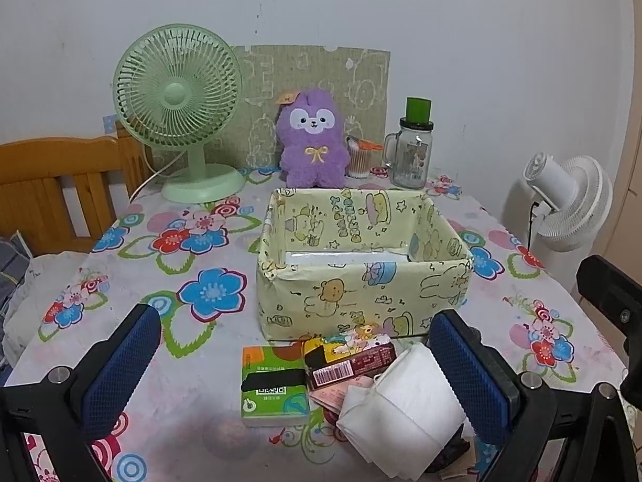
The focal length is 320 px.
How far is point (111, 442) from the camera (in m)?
0.187
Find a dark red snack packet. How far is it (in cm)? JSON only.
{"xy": [350, 364], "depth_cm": 23.4}
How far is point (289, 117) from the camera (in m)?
0.636
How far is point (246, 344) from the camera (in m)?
0.300
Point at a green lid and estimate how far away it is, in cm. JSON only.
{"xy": [419, 110], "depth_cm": 58.0}
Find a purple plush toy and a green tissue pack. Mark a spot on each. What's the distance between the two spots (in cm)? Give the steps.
Purple plush toy: pixel (313, 141), depth ≈ 61.5 cm
Green tissue pack: pixel (273, 385), depth ≈ 23.3 cm
Offset in the image plane ≈ 28.4 cm
Depth offset = 61.5 − 23.3 = 38.2 cm
Distance = √(offset in the image plane² + depth offset²) = √(28.4² + 38.2²) = 47.6 cm
